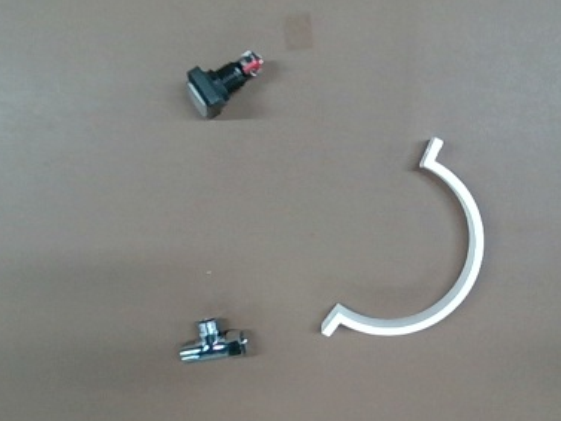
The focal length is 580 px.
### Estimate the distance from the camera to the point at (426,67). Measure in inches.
Around 19.6 inches

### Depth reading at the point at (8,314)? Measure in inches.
Around 21.3 inches

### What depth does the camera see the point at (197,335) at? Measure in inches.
Around 20.8 inches

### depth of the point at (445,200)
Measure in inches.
Around 19.8 inches

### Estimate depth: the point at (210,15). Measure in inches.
Around 20.0 inches

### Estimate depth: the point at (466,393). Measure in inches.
Around 20.2 inches

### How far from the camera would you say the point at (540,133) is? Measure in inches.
Around 19.4 inches

